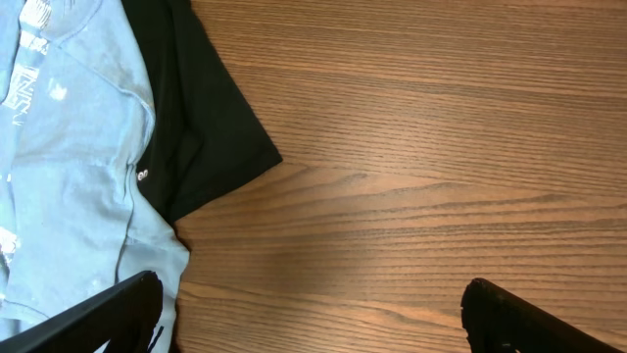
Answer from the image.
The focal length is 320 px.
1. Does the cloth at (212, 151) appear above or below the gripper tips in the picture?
Above.
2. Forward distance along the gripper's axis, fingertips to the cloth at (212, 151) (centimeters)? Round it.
About 21 cm.
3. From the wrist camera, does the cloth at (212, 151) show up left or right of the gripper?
left
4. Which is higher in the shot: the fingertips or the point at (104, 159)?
The point at (104, 159).
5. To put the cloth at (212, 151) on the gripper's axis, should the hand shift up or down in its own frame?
Down.
